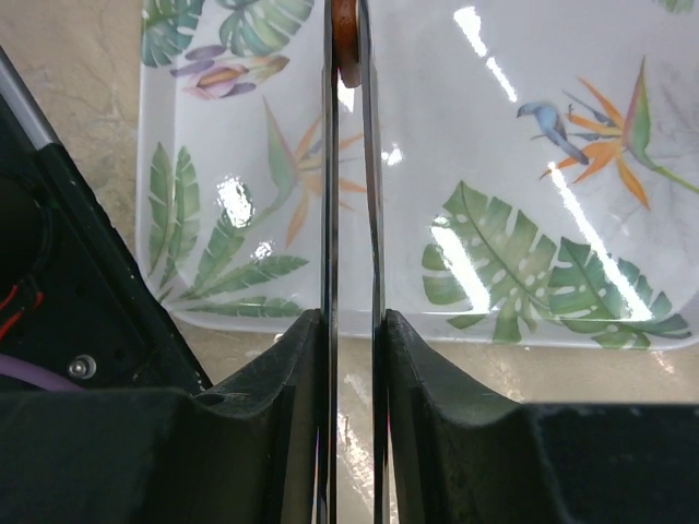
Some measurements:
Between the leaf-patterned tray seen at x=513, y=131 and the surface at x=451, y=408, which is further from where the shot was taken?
the leaf-patterned tray seen at x=513, y=131
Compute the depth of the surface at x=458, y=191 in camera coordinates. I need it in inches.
8.8 in
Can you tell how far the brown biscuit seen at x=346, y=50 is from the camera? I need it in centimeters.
13.6 cm
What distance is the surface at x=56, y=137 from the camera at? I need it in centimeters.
24.1 cm
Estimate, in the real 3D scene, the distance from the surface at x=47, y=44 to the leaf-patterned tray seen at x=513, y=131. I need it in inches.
10.3 in
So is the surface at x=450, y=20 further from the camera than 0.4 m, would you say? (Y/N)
N
